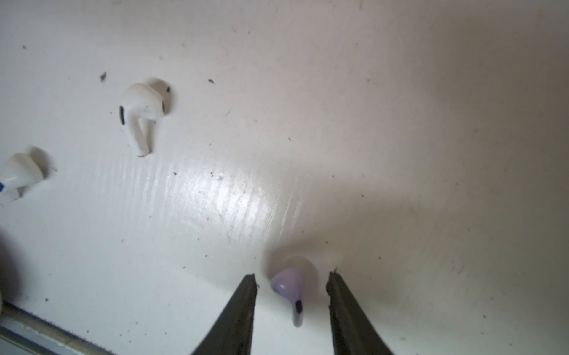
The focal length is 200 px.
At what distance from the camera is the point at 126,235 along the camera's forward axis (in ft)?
0.367

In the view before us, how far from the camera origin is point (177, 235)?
0.108 m

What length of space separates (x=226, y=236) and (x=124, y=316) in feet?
0.281

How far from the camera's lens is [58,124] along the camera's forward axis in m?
0.106

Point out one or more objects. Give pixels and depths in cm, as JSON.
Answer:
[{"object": "loose earbud", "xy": [290, 288], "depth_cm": 9.5}]

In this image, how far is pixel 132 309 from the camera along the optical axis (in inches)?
4.73

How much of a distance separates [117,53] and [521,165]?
0.624 feet

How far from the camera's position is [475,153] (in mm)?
87

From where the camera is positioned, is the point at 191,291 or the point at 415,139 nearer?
the point at 415,139

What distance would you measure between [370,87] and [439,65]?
0.028 metres

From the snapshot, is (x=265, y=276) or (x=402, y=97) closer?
(x=402, y=97)

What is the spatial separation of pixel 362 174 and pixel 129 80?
4.75 inches

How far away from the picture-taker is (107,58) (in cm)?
9.7

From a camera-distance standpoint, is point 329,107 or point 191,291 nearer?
point 329,107

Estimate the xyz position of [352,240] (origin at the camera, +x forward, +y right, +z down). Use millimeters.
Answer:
(100, 30, 32)

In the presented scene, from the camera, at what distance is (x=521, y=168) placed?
0.281 feet

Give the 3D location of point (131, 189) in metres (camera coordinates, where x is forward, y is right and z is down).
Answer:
(0.107, -0.086, 0.009)

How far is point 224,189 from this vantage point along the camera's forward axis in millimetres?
101
